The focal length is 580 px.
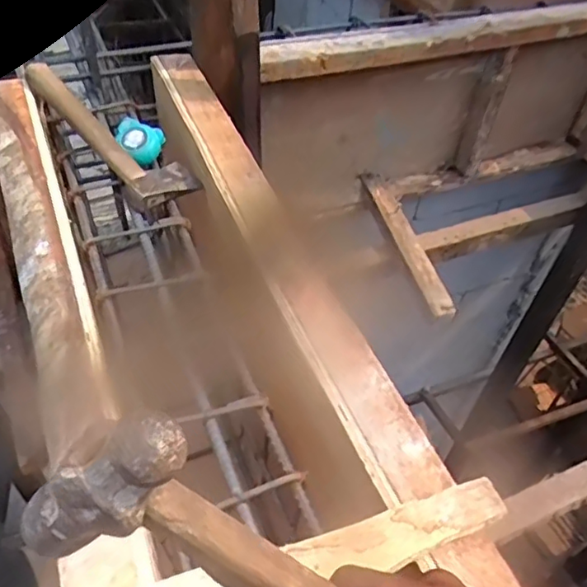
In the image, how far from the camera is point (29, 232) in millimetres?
710

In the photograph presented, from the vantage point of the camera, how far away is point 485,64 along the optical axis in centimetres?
127.3

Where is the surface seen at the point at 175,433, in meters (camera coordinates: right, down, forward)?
(-0.041, 0.049, 0.203)

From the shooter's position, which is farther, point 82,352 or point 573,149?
point 573,149

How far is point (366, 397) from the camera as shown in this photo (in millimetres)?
579

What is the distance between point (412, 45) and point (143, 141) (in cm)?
57.2

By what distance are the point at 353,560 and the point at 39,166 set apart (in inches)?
24.77

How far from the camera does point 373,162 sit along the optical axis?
1.402 m

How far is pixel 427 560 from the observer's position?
1.556 ft

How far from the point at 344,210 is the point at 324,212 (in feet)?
0.159

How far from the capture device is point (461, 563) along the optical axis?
47.2 cm

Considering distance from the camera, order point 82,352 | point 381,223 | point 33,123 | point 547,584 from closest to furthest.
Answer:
point 82,352 → point 33,123 → point 381,223 → point 547,584

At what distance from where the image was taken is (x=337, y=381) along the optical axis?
0.594 m

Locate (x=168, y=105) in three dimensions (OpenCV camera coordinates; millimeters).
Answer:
(-201, -302, 941)

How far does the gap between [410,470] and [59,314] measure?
39.3 cm

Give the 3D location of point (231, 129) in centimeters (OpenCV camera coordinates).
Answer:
(-9.3, -24.6, 87.2)

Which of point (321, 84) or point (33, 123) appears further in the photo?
point (321, 84)

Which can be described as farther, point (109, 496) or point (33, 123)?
point (33, 123)

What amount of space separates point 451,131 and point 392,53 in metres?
0.343

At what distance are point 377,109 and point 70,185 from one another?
73.6cm

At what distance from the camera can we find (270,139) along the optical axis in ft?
4.063

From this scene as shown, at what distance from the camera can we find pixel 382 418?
0.565 meters

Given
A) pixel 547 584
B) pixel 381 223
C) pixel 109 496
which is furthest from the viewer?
pixel 547 584
